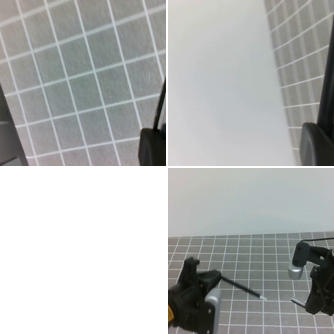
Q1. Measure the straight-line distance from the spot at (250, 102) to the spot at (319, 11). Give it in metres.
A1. 0.244 m.

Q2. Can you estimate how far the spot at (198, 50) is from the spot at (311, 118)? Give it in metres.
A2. 0.301 m.

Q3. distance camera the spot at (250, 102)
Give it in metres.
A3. 0.501 m.

